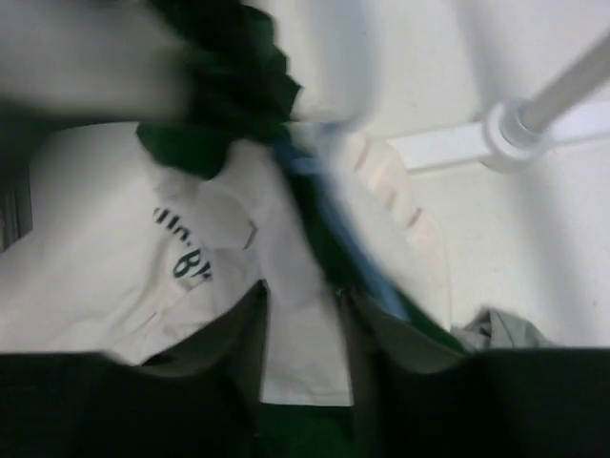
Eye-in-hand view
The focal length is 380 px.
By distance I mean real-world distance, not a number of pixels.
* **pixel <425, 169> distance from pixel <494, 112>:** 70 mm
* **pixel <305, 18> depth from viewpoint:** 355 mm
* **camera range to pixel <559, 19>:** 352 mm
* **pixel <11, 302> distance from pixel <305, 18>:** 351 mm
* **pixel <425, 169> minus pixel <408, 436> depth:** 248 mm
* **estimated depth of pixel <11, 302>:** 288 mm
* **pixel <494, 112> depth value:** 300 mm
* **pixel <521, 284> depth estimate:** 297 mm
